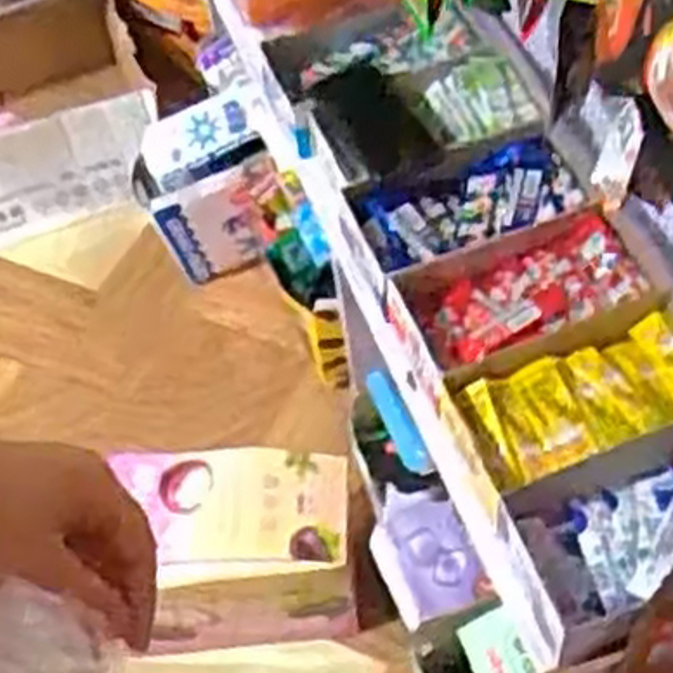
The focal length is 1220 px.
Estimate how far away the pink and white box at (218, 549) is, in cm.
125.0
